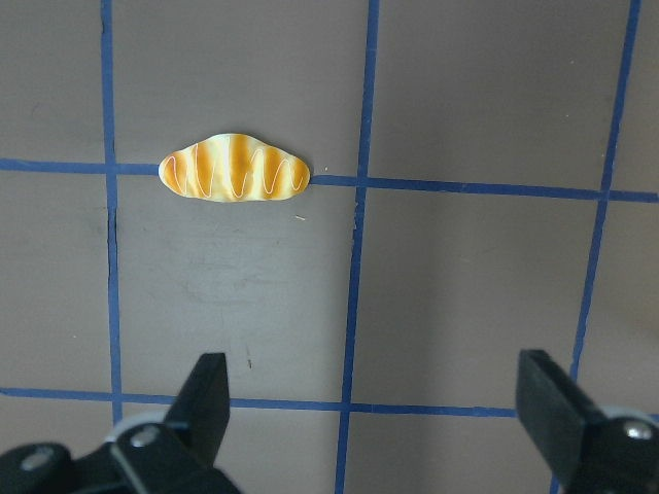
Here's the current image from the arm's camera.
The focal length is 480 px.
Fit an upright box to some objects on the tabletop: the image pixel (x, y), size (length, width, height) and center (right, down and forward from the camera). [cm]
- yellow bread roll toy: [220, 167]; [13.0, 5.7, 3.6]; [-8.5, -7.3, 44.1] cm

